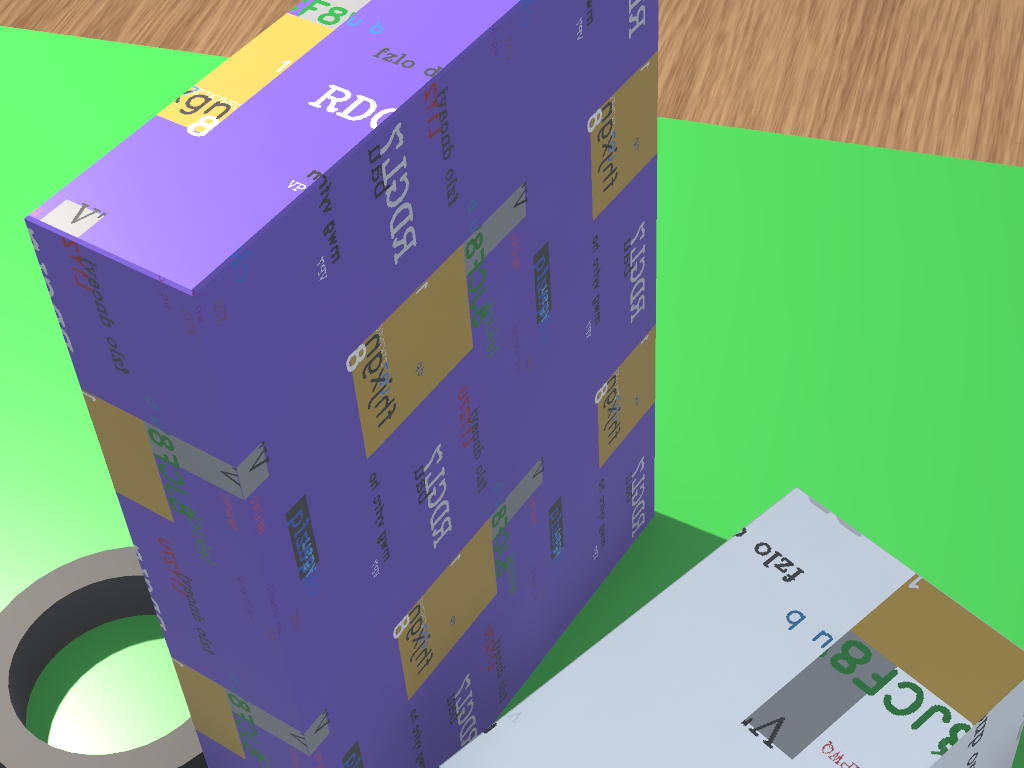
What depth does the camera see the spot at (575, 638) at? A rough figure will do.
Maybe 63 centimeters.
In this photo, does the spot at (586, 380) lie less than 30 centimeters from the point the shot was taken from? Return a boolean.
False
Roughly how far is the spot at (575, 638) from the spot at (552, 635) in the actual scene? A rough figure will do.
They're about 1 centimeter apart.
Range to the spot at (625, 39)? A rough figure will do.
I'd say 49 centimeters.
